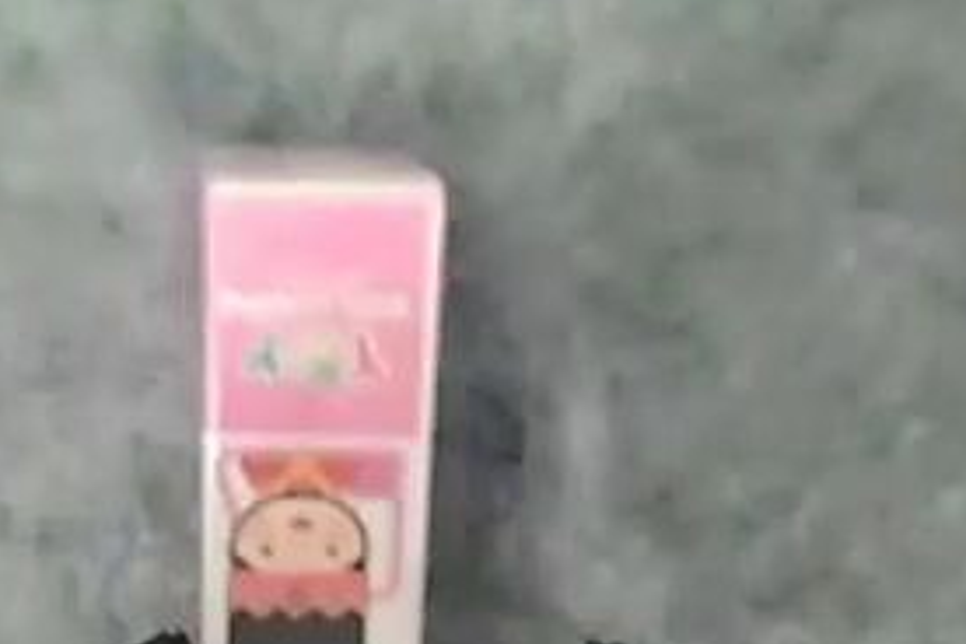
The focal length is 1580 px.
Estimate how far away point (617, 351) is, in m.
0.123
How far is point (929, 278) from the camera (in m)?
0.121
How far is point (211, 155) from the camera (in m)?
0.119
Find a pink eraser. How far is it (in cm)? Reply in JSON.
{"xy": [323, 243], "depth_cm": 10.6}
